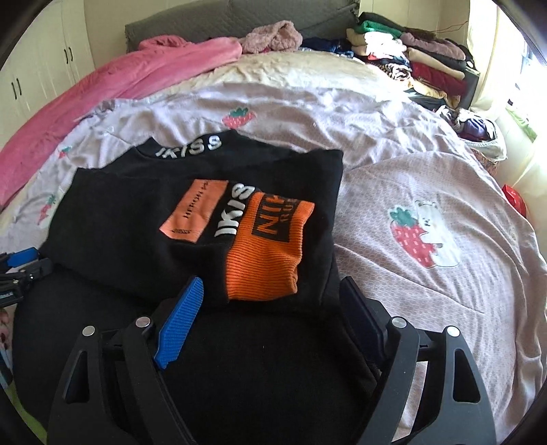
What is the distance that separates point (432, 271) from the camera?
0.15m

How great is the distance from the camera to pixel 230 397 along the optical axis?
95 millimetres

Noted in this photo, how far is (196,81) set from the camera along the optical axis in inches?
23.45

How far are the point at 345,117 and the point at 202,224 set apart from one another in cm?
26.8

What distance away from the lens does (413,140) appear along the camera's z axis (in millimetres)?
273

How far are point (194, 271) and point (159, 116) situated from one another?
1.088 ft

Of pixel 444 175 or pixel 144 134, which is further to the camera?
pixel 144 134

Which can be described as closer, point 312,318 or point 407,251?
point 312,318

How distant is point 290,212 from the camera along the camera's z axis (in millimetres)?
159

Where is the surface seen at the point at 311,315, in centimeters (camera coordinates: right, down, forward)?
(2.7, 6.1, 13.0)

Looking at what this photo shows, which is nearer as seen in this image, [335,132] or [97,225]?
[97,225]

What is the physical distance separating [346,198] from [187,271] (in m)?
0.17

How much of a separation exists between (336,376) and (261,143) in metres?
0.25

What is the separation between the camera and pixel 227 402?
0.09 m

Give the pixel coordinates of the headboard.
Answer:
(239, 24)

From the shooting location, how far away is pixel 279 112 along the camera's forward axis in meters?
0.29

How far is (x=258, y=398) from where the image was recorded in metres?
0.10

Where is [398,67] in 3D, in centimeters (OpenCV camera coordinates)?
(80.9, -100.3, 86.4)
